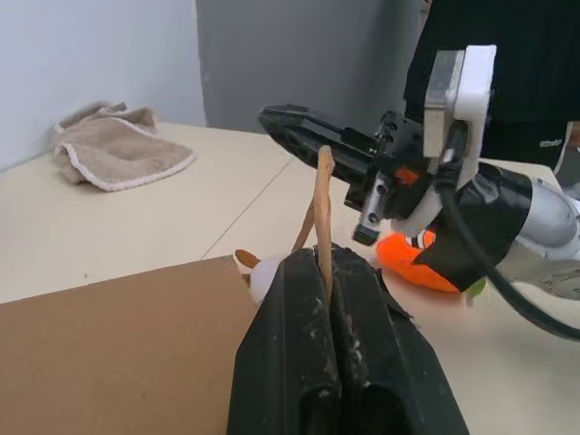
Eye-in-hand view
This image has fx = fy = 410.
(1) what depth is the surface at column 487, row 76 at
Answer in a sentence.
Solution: In camera coordinates, the surface at column 487, row 76 has a depth of 16.9 centimeters.
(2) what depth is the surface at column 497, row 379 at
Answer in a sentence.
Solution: In camera coordinates, the surface at column 497, row 379 has a depth of 28.1 centimeters.
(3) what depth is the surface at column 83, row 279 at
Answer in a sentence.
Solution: In camera coordinates, the surface at column 83, row 279 has a depth of 37.3 centimeters.
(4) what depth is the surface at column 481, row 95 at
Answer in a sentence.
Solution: In camera coordinates, the surface at column 481, row 95 has a depth of 16.3 centimeters.
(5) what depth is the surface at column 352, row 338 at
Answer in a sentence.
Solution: In camera coordinates, the surface at column 352, row 338 has a depth of 6.1 centimeters.
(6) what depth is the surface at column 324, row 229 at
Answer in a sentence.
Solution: In camera coordinates, the surface at column 324, row 229 has a depth of 8.2 centimeters.
